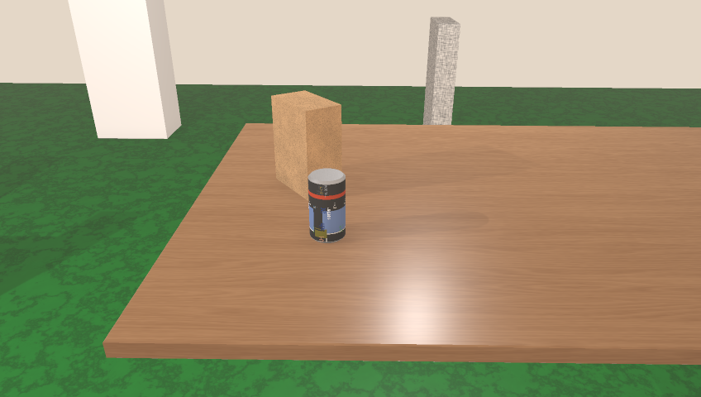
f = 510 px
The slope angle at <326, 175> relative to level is 0 degrees.
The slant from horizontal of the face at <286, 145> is 90 degrees.
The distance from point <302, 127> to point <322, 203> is 0.207 meters.
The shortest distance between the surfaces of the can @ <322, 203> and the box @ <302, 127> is 0.118 meters.
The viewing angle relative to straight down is 64 degrees.
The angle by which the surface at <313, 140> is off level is 90 degrees.
